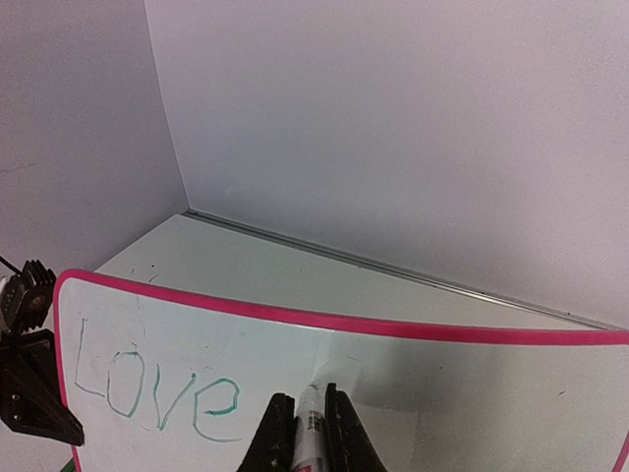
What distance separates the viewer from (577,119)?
0.298m

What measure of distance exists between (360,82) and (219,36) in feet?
0.903

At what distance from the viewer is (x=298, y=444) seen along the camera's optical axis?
6.7 centimetres

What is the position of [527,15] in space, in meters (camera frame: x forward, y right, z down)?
(0.271, 0.249, -0.251)

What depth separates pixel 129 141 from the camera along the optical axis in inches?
25.03

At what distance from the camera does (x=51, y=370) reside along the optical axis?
7.83 inches

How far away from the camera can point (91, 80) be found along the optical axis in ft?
1.706

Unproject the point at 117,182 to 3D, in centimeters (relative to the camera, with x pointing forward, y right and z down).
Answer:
(63.4, -40.2, -11.5)

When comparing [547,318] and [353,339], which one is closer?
[353,339]

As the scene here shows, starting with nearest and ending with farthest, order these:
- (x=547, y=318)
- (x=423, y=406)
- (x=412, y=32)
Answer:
(x=423, y=406), (x=412, y=32), (x=547, y=318)

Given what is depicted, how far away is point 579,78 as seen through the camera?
0.272 metres

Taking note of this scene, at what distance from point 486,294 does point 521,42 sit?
36.2cm

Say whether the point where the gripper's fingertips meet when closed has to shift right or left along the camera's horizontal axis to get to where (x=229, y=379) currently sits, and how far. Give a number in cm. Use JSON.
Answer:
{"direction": "left", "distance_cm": 3.9}

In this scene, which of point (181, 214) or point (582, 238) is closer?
point (582, 238)

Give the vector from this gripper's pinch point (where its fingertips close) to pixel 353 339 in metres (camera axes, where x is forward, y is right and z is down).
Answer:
(0.040, 0.016, -0.009)

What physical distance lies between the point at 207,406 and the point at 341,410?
0.102 m

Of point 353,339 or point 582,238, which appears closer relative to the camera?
point 353,339

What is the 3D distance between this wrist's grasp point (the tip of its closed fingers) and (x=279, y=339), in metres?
0.050

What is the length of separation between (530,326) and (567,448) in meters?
0.360

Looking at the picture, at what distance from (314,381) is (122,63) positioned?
2.334 ft

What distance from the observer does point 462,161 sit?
16.34 inches

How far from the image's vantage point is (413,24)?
1.156ft

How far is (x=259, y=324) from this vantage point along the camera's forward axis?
0.474ft

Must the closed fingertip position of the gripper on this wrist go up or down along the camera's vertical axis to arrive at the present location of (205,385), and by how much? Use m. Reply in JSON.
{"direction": "down", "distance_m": 0.022}

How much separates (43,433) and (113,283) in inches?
6.05

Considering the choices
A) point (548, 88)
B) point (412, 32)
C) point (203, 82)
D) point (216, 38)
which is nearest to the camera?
point (548, 88)

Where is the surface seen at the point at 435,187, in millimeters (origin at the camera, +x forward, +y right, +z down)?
(456, 182, -70)
